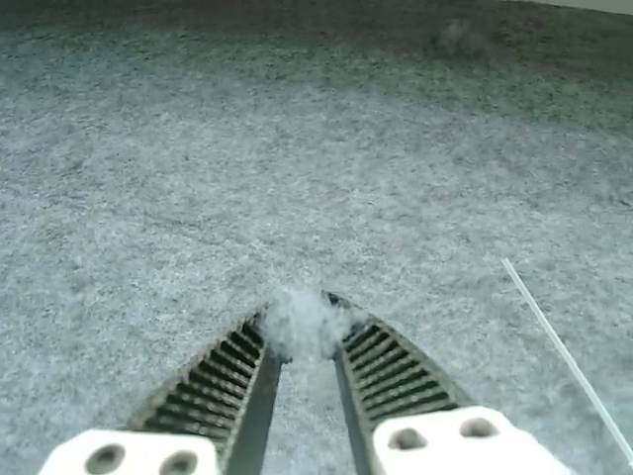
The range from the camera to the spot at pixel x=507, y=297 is 21.4 cm.
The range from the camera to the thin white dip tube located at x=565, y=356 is 19.1 cm.
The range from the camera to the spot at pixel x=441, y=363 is 19.5 cm.
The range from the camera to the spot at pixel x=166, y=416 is 8.6 cm.
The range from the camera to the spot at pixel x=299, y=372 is 19.4 cm.
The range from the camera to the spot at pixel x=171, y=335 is 20.6 cm.
